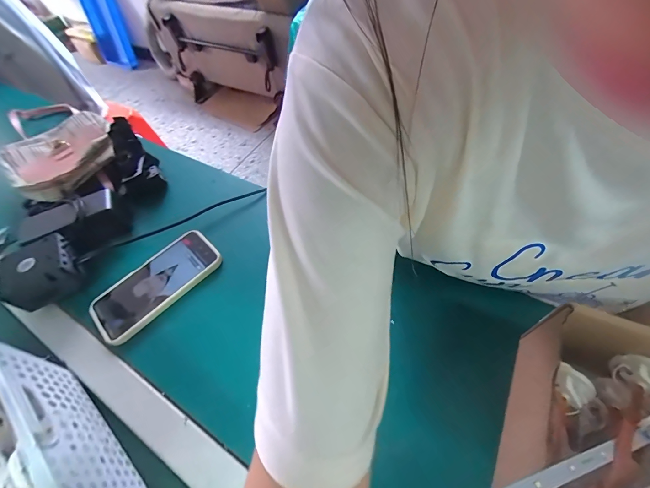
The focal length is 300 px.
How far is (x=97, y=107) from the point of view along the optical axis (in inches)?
42.60

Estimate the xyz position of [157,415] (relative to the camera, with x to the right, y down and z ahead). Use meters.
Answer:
(-0.178, 0.183, 0.323)

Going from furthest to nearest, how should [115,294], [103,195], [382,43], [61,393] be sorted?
1. [103,195]
2. [115,294]
3. [61,393]
4. [382,43]

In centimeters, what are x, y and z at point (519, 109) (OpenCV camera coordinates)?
(9.3, -6.4, 14.4)

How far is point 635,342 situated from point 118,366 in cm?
51.2

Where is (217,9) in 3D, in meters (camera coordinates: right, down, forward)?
(-0.467, -1.021, 1.317)

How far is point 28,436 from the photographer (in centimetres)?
21.6

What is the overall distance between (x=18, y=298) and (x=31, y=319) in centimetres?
4.8

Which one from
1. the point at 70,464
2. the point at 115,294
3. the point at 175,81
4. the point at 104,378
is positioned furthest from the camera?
the point at 175,81

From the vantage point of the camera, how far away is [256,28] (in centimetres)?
135.7

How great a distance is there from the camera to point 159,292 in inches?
15.37

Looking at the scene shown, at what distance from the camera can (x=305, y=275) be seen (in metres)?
0.14

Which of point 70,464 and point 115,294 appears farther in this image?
point 115,294

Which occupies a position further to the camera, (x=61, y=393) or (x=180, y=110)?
(x=180, y=110)

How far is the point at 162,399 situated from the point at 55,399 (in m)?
0.09

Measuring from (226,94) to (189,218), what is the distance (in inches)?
67.00

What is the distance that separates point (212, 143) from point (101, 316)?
1.58 meters

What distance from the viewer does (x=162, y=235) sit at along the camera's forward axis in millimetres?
432

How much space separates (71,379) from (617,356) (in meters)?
0.55

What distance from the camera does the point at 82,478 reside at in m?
0.23

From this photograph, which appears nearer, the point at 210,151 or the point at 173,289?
the point at 173,289

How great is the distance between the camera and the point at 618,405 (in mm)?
260

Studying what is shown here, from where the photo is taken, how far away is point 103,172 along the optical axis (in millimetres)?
502
